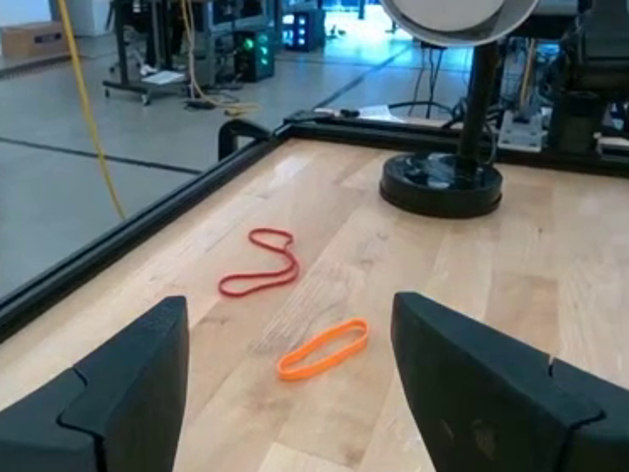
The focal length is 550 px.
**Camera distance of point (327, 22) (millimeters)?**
roughly 5504 millimeters

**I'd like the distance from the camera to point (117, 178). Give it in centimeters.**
roughly 310.2 centimeters

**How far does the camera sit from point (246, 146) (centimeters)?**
roughly 73.1 centimeters

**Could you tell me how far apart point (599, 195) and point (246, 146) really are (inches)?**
roughly 16.4 inches

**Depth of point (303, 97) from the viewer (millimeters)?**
roughly 4455 millimeters

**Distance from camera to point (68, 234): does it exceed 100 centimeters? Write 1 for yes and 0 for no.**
1

